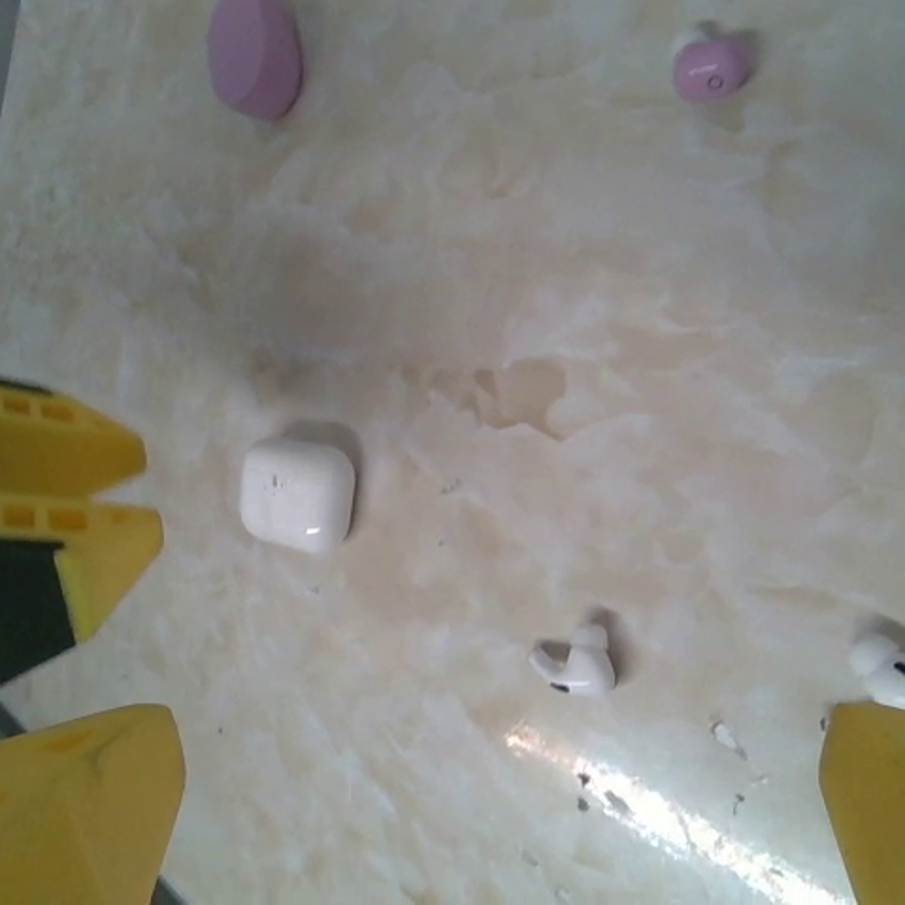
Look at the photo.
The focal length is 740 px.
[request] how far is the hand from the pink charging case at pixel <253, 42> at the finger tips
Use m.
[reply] about 0.340 meters
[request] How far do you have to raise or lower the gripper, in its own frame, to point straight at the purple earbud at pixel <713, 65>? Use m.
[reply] up: 0.083 meters
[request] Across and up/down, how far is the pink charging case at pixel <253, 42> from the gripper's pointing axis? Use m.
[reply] left: 0.108 meters, then up: 0.098 meters
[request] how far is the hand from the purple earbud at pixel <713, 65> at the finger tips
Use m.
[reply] about 0.206 meters
